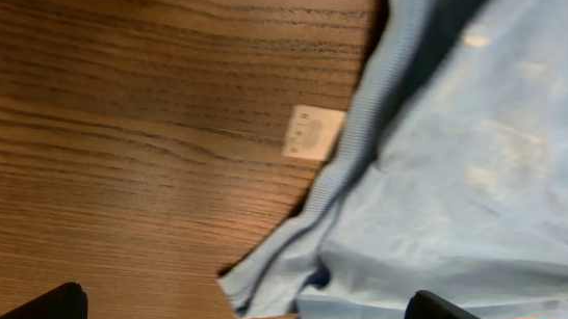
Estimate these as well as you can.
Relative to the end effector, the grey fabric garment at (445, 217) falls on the right.
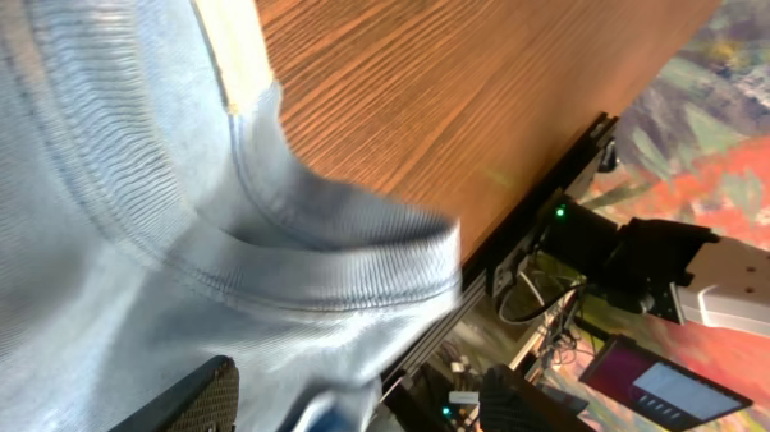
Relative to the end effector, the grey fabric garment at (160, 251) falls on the left.
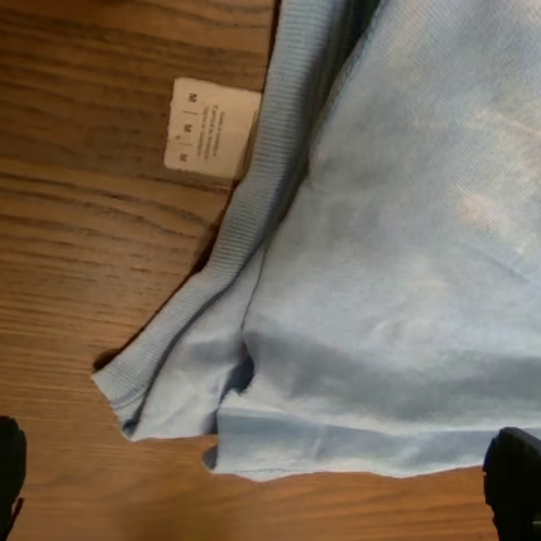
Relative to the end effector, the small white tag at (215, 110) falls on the left.
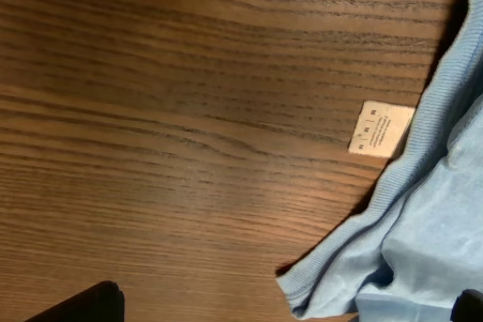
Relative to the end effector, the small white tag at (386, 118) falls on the right.
